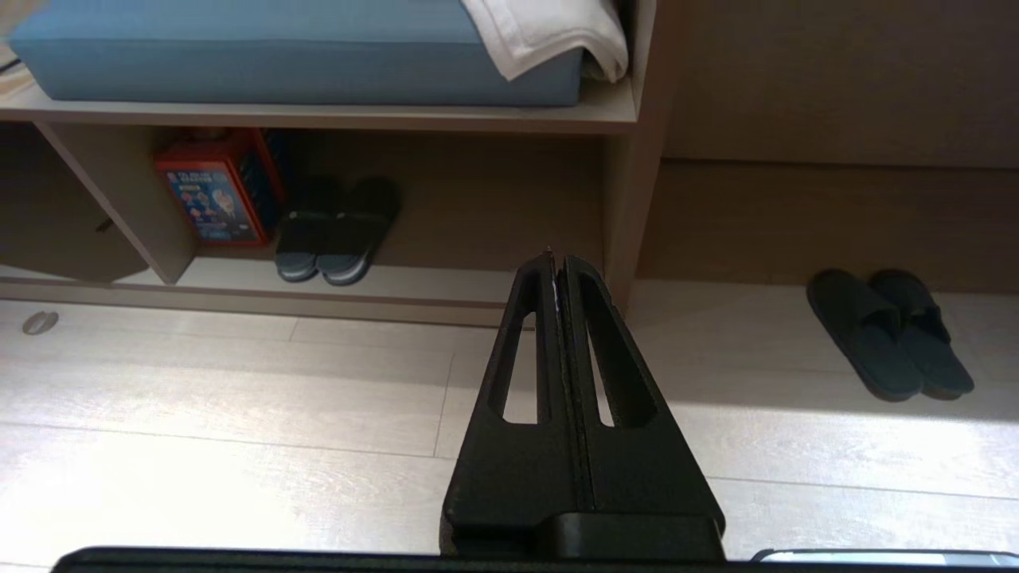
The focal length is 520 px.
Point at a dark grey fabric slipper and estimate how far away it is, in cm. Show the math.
Location: (925, 341)
Endpoints: (891, 270), (956, 398)
Size in the image = √((956 − 891)² + (398 − 270)²) = 144 px
Real size ≈ 24.9 cm
Distance = focal length × real size ÷ size in the image = 520 × 24.9 ÷ 144 = 89.9 cm
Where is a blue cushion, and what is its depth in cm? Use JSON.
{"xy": [122, 50], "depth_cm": 62.6}
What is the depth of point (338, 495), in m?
0.758
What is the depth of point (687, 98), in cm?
112.1
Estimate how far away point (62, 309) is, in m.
0.997
